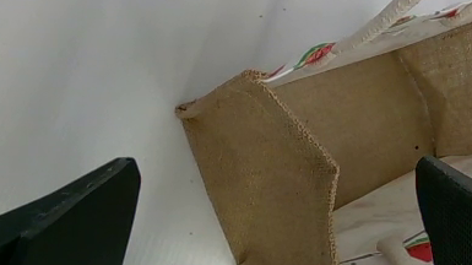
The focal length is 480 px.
> I need the distance from the fingertips to the bag located at (294, 142).
[a] 0.18 m
[b] 0.09 m
[b]
